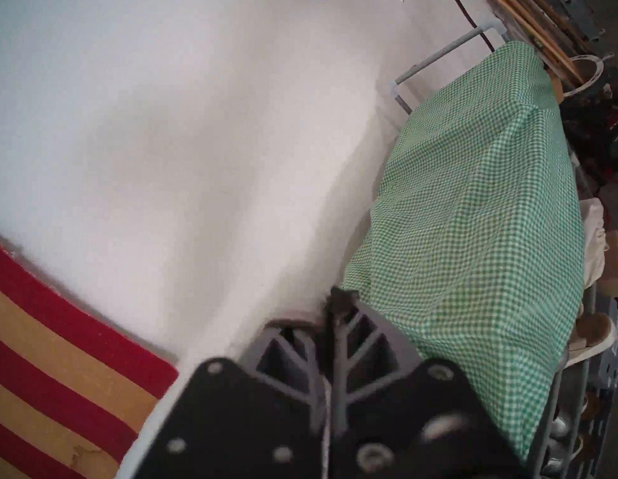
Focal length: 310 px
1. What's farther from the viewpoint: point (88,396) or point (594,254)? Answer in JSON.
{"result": "point (594,254)"}
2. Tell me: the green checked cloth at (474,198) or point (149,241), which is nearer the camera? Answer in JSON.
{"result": "green checked cloth at (474,198)"}
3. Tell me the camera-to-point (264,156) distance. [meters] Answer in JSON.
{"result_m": 0.527}
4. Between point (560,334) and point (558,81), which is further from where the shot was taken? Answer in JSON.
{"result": "point (558,81)"}
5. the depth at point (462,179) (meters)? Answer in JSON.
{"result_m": 0.404}
